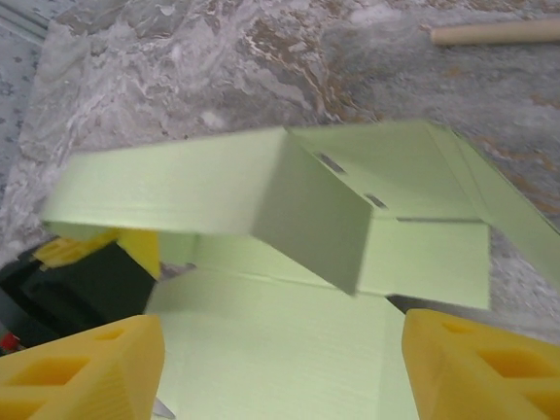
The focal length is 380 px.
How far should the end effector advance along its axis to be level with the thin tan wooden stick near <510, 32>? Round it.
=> Estimated 15 centimetres.
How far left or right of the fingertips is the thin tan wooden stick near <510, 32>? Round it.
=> Estimate: 13 centimetres right.
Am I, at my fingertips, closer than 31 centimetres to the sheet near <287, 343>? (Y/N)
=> Y
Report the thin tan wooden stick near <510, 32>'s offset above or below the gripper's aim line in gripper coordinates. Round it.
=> The gripper should go 6 centimetres up.
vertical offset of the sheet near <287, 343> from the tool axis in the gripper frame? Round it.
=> Shift 10 centimetres down.
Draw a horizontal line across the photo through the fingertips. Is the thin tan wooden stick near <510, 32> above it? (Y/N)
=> Y.
